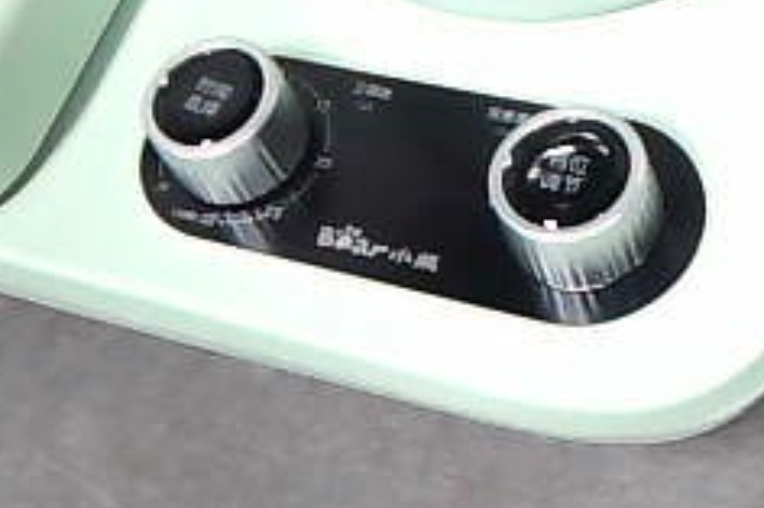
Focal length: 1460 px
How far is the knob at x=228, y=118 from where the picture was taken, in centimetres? Depth: 32.5 cm.
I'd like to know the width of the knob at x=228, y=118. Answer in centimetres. I'd estimate 3.3 cm.
